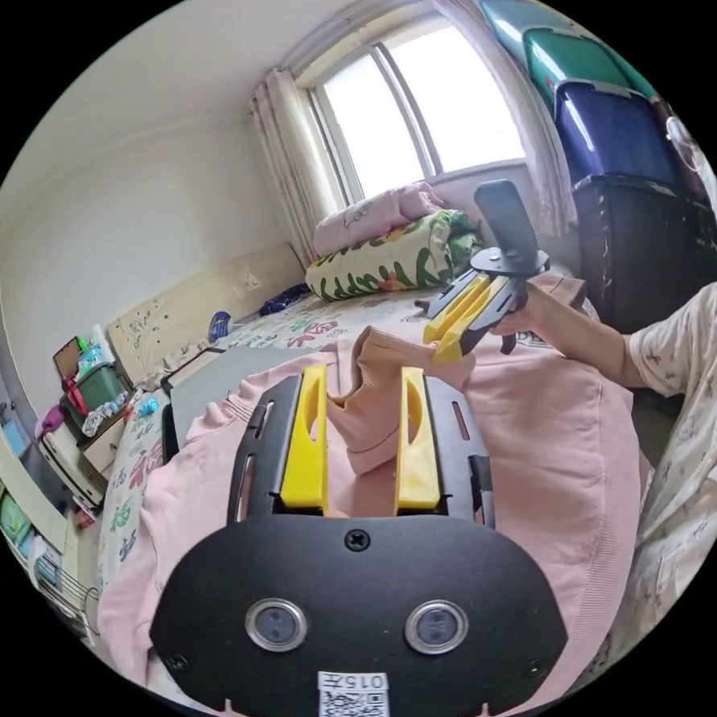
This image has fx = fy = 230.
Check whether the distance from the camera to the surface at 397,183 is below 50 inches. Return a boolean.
False

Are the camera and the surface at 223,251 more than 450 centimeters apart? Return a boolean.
False

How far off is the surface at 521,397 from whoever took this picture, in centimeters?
Roughly 32.8 centimeters.

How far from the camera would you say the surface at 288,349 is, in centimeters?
Roughly 107.0 centimeters.

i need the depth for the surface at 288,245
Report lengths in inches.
Roughly 124.9 inches.

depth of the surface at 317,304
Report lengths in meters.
Roughly 2.021 meters.

